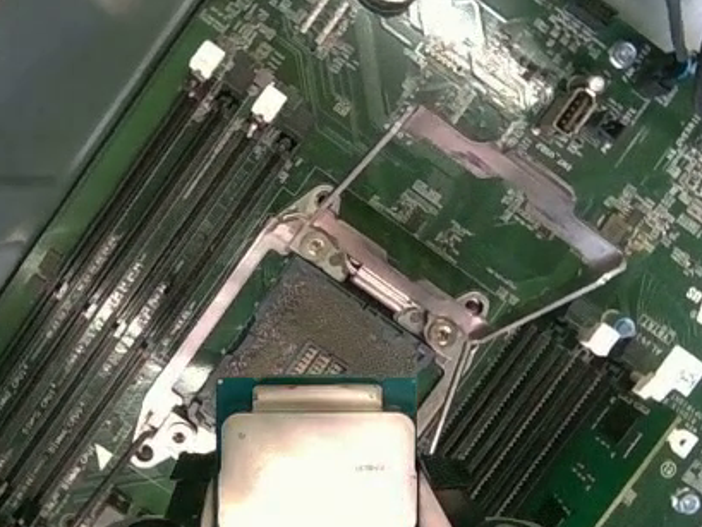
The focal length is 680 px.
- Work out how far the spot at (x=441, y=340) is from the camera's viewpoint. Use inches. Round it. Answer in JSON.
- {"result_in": 8}
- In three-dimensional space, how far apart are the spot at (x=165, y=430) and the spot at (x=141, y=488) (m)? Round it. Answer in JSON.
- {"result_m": 0.02}
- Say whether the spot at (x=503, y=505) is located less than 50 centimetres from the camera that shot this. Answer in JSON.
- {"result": true}
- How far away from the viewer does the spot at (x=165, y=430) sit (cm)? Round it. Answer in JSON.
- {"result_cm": 20}
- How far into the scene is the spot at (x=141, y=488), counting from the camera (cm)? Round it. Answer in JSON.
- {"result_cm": 21}
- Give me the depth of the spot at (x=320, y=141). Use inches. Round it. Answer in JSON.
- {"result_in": 8}
